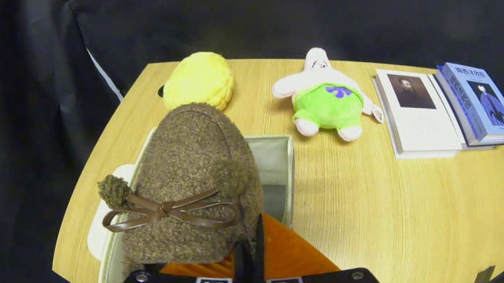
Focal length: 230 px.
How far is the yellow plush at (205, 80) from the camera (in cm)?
50.2
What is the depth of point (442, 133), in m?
0.385
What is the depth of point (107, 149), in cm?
50.2
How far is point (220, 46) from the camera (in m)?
0.738
